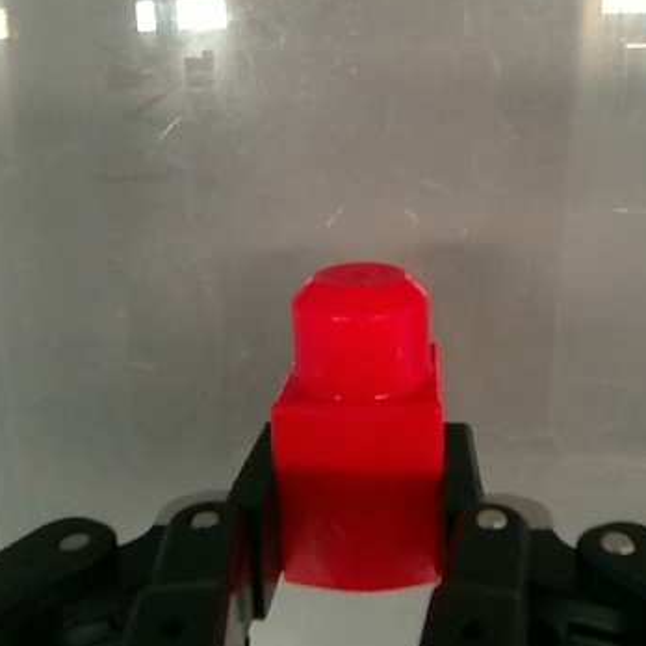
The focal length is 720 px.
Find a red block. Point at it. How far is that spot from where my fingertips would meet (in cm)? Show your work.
Where the fingertips would meet: pixel (365, 493), depth ≈ 16.4 cm
Red block: pixel (353, 416), depth ≈ 12.9 cm
Forward = object depth - fingertip depth = 12.9 - 16.4 = -3.5 cm
Right of the fingertips ≈ 0.0 cm
Down from the fingertips ≈ -2.7 cm
Total distance = √(forward² + right² + down²) = √((-3.5)² + 0.0² + (-2.7)²) = 4.4 cm
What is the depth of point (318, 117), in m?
0.16
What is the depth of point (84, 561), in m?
0.10
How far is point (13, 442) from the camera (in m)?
0.18
